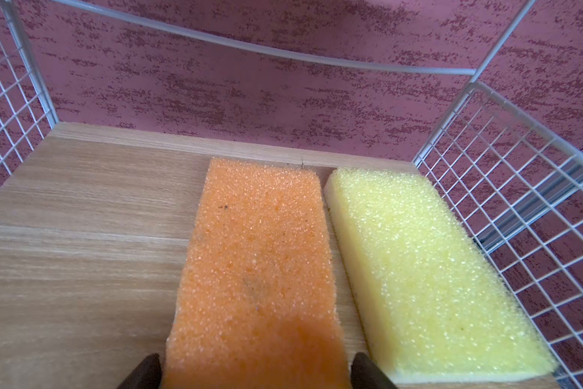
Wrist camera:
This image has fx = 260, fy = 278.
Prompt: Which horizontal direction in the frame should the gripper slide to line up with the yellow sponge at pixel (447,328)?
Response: Right.

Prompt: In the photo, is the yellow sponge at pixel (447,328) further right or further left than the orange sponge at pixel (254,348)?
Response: Right.

